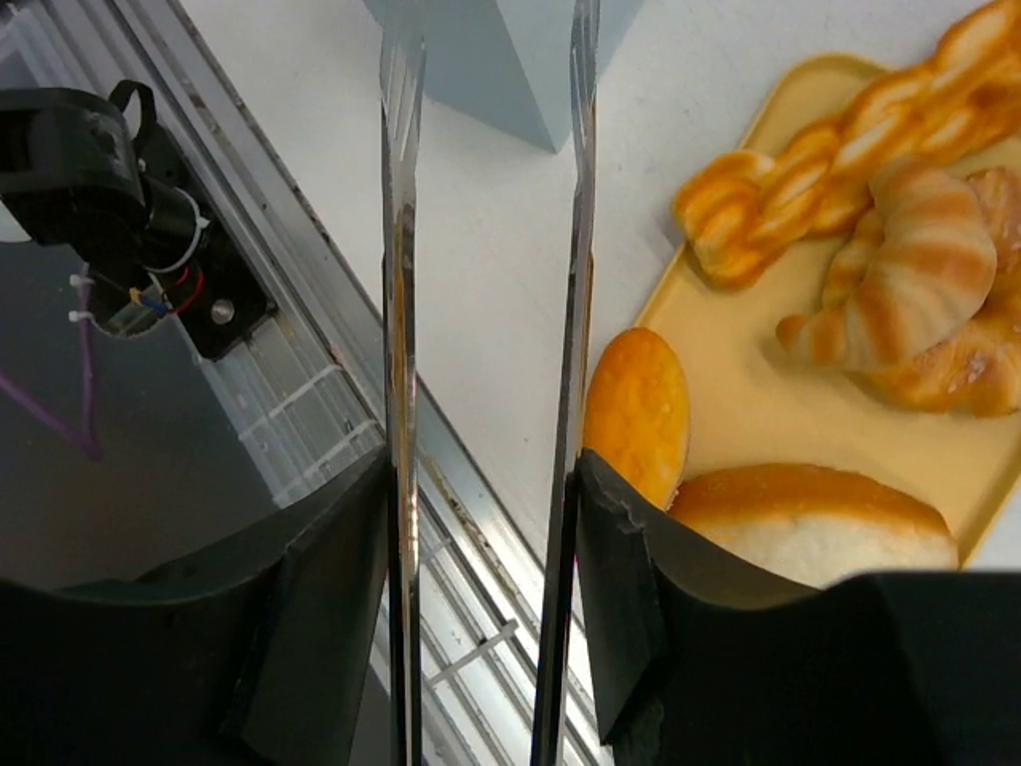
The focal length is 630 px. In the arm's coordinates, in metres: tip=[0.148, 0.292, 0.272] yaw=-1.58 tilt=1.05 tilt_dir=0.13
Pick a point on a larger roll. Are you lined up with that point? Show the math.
Larger roll: at (814, 514)
Spot straight below the gripper: (600, 476)
Gap right in the image: about 0.110 m
Gap up in the image: about -0.020 m
Image right, in the arm's axes = (cos(yaw), sin(yaw)) = (cos(-1.58), sin(-1.58)) = (-0.009, -1.000)
Image up, in the arm's axes = (-sin(yaw), cos(yaw)) = (1.000, -0.009)
Move = gap right * image right + gap up * image up = 0.110 * (-0.009, -1.000) + (-0.020) * (1.000, -0.009) = (-0.021, -0.110) m
New position = tip + move = (0.148, 0.292) + (-0.021, -0.110) = (0.127, 0.182) m
Length of the move = sqrt((-0.021)^2 + (-0.110)^2) = 0.112 m
Lined up (within 0.02 m)? 0.112 >= 0.02, so no
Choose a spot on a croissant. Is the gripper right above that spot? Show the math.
Croissant: at (902, 280)
Spot straight below the gripper: (600, 476)
Gap right in the image: about 0.152 m
Gap up in the image: about 0.090 m
Image right, in the arm's axes = (cos(yaw), sin(yaw)) = (cos(-1.58), sin(-1.58)) = (-0.009, -1.000)
Image up, in the arm's axes = (-sin(yaw), cos(yaw)) = (1.000, -0.009)
Move = gap right * image right + gap up * image up = 0.152 * (-0.009, -1.000) + 0.090 * (1.000, -0.009) = (0.089, -0.153) m
New position = tip + move = (0.148, 0.292) + (0.089, -0.153) = (0.237, 0.139) m
Length of the move = sqrt(0.089^2 + (-0.153)^2) = 0.177 m
Lined up (within 0.02 m)? 0.177 >= 0.02, so no
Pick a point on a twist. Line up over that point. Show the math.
Twist: at (830, 160)
Spot straight below the gripper: (600, 476)
Gap right in the image: about 0.135 m
Gap up in the image: about 0.174 m
Image right, in the arm's axes = (cos(yaw), sin(yaw)) = (cos(-1.58), sin(-1.58)) = (-0.009, -1.000)
Image up, in the arm's axes = (-sin(yaw), cos(yaw)) = (1.000, -0.009)
Move = gap right * image right + gap up * image up = 0.135 * (-0.009, -1.000) + 0.174 * (1.000, -0.009) = (0.173, -0.137) m
New position = tip + move = (0.148, 0.292) + (0.173, -0.137) = (0.321, 0.155) m
Length of the move = sqrt(0.173^2 + (-0.137)^2) = 0.221 m
Lined up already (within 0.02 m)? 0.221 >= 0.02, so no
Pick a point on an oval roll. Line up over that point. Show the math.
Oval roll: at (637, 414)
Spot straight below the gripper: (600, 476)
Gap right in the image: about 0.026 m
Gap up in the image: about 0.032 m
Image right, in the arm's axes = (cos(yaw), sin(yaw)) = (cos(-1.58), sin(-1.58)) = (-0.009, -1.000)
Image up, in the arm's axes = (-sin(yaw), cos(yaw)) = (1.000, -0.009)
Move = gap right * image right + gap up * image up = 0.026 * (-0.009, -1.000) + 0.032 * (1.000, -0.009) = (0.032, -0.026) m
New position = tip + move = (0.148, 0.292) + (0.032, -0.026) = (0.180, 0.266) m
Length of the move = sqrt(0.032^2 + (-0.026)^2) = 0.041 m
Lined up already (within 0.02 m)? 0.041 >= 0.02, so no
